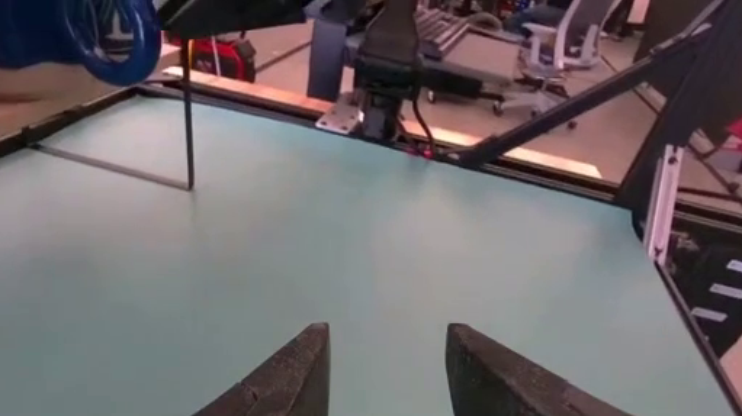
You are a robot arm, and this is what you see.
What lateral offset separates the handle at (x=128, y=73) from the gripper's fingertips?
13.7 cm left
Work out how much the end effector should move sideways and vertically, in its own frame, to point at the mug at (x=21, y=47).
19.5 cm left, then 8.0 cm up
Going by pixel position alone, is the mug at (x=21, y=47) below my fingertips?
no
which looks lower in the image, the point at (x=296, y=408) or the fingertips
the point at (x=296, y=408)
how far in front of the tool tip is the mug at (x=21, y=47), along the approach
19.1 cm
